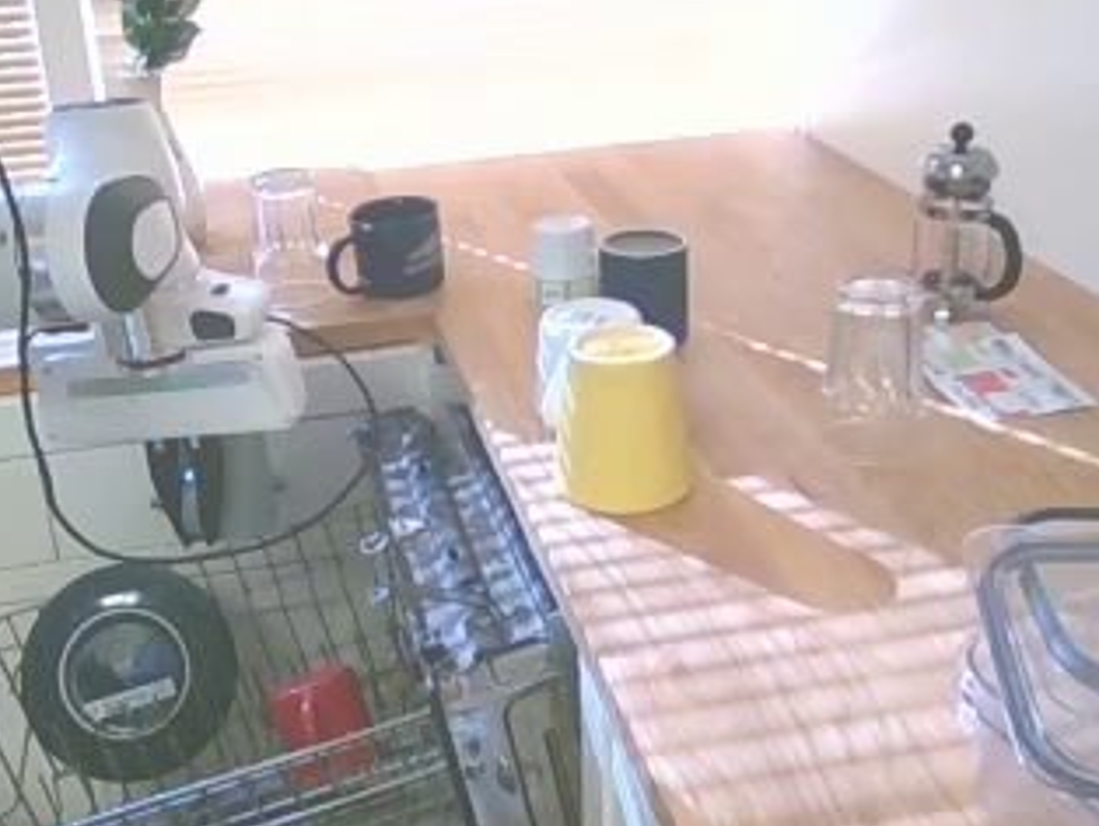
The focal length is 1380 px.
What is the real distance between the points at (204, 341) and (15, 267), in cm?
15.9
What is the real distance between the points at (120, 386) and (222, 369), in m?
0.081
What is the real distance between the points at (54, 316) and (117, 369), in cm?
13.2
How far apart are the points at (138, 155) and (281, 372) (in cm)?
18.9
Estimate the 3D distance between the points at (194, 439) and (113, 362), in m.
0.085
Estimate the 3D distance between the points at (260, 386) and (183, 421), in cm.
7.0
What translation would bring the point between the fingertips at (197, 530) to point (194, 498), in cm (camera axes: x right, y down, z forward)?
0.3, -2.7, -2.5
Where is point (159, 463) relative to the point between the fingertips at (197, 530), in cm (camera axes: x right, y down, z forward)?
-2.2, -5.5, -3.4
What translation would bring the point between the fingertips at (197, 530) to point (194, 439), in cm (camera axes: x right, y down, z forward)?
0.7, -7.4, -4.7
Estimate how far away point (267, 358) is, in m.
0.996
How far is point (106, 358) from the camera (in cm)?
101.3
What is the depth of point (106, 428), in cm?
103.7
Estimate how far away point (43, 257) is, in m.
0.856
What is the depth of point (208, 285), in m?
1.009
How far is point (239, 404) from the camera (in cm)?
101.6
